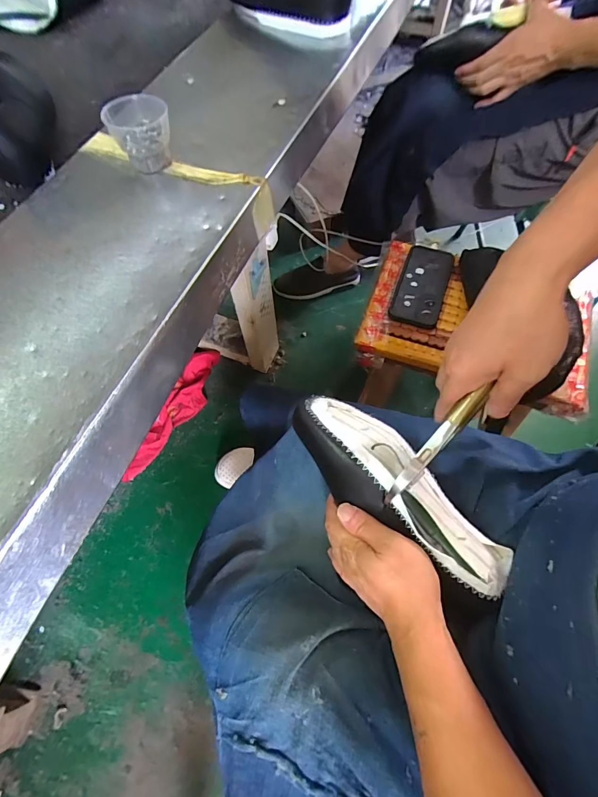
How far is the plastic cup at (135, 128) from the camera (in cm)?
39.6
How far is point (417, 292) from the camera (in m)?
0.629
